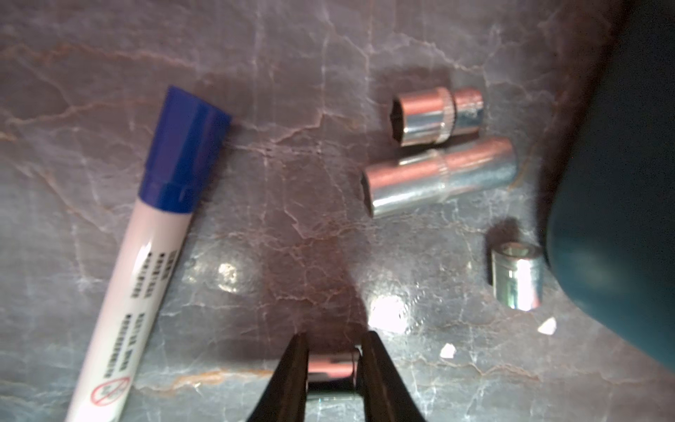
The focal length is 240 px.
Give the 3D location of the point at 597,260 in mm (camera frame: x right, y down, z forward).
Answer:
(81, 15, 73)

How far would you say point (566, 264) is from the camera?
3.26 inches

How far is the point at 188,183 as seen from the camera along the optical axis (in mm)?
69

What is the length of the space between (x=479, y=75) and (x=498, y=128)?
0.019 metres

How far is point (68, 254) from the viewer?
0.266 ft

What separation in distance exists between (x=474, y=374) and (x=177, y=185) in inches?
5.56

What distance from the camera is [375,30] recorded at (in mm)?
77

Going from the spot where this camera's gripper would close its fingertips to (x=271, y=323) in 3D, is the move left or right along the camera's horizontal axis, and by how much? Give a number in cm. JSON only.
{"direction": "left", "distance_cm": 2.5}

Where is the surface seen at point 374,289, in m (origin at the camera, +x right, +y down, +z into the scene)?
(0.016, 0.030, 0.096)

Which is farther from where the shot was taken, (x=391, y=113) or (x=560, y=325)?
(x=560, y=325)

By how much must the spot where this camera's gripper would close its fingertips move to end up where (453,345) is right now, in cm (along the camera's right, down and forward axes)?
(5.3, 0.6, 1.0)

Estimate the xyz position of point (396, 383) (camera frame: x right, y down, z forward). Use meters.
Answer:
(0.018, 0.047, 0.068)

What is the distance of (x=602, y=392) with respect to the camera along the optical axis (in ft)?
0.395

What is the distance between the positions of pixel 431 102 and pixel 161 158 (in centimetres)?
7.7

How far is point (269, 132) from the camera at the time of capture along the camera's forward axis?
0.080m

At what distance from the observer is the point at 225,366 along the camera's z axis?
0.316 ft

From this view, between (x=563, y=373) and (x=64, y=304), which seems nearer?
(x=64, y=304)

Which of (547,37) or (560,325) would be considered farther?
(560,325)

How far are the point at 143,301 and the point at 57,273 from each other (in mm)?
38

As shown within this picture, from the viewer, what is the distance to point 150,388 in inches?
3.73

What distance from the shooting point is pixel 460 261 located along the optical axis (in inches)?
3.82

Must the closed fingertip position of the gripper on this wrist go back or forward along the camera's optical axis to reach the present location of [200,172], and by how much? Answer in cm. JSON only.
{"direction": "back", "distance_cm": 2.5}

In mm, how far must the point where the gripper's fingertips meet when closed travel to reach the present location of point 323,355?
7

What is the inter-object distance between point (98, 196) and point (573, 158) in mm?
163

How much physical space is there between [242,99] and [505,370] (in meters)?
0.156
